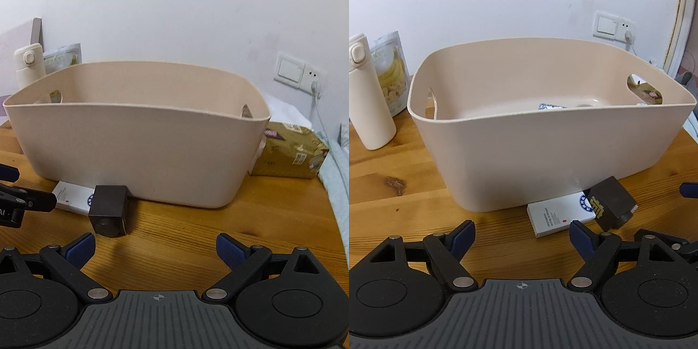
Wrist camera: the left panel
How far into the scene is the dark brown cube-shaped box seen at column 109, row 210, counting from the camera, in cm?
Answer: I'd say 17.3 centimetres.
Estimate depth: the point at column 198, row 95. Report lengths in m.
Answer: Roughly 0.314 metres from the viewpoint.
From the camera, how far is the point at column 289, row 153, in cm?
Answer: It's roughly 24.7 centimetres from the lens.
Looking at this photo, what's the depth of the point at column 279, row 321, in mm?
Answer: 39 millimetres.
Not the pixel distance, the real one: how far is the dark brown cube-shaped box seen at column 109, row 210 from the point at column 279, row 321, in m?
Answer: Roughly 0.161 metres in a straight line.
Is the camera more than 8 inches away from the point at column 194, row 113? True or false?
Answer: False.
